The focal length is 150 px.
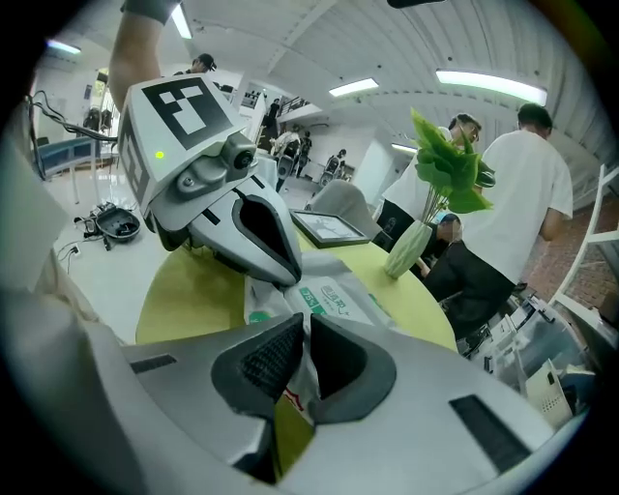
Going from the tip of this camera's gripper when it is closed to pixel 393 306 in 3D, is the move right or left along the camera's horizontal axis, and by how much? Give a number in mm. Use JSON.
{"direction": "right", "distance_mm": 142}

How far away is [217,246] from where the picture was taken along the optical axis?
9.7 centimetres

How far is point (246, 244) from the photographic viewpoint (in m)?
0.110

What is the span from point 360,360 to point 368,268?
9.68 inches

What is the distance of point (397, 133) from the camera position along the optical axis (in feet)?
11.394

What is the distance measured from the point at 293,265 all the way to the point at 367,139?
529.8cm

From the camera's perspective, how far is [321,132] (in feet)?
16.436

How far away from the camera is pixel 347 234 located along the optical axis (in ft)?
1.264

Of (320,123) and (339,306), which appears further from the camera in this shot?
(320,123)

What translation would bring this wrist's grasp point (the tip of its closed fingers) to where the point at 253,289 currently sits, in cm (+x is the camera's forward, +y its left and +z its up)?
(1.7, 4.3, 1.1)

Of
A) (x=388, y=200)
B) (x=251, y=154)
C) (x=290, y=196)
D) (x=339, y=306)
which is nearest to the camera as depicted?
(x=251, y=154)

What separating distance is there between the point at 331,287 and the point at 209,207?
0.440 ft

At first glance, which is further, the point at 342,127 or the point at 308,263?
the point at 342,127

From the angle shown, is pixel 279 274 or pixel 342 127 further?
pixel 342 127

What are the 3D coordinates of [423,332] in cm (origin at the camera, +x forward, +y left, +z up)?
(17.5, -18.1, -14.1)

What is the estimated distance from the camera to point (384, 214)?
3.061 ft

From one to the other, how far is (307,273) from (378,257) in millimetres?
255

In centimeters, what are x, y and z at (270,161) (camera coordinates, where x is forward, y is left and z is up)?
(138.5, 41.2, 86.0)

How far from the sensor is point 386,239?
788 millimetres

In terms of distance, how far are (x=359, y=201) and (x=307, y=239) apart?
754mm

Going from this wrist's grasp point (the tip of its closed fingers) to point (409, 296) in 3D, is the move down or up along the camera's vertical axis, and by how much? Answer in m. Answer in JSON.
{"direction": "down", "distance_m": 0.052}

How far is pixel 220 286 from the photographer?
13.9 centimetres

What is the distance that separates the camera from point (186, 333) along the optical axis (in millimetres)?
87

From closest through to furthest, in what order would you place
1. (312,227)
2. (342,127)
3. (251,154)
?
(251,154)
(312,227)
(342,127)

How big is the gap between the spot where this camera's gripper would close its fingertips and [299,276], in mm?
39

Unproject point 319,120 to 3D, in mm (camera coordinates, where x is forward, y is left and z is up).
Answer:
(4762, -404, 4917)

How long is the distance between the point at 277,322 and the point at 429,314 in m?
0.300
